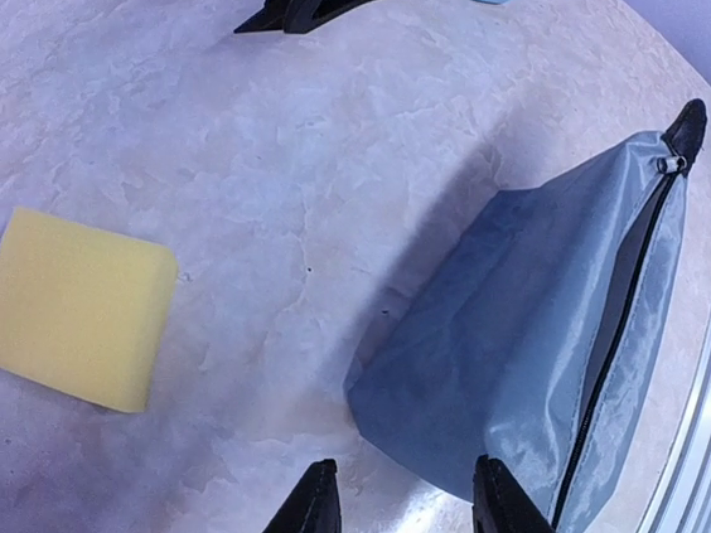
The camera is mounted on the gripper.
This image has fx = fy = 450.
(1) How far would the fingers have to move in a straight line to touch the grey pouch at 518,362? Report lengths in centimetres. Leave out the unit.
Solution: 6.0
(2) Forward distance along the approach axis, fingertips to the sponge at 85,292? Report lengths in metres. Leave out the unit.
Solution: 0.065
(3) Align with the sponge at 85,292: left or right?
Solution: left
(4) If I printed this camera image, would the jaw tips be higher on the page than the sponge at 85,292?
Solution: no
